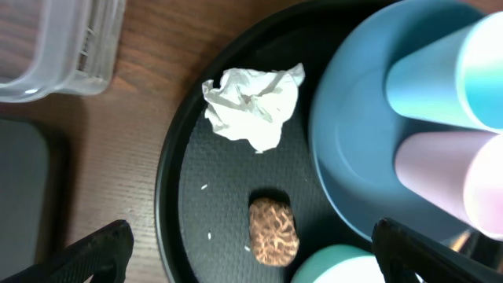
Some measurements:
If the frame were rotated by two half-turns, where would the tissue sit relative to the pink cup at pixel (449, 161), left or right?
left
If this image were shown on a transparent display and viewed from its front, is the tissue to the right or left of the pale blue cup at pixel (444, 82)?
left
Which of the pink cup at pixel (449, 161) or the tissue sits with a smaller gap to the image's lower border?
the pink cup
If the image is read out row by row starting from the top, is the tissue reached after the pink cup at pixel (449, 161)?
no
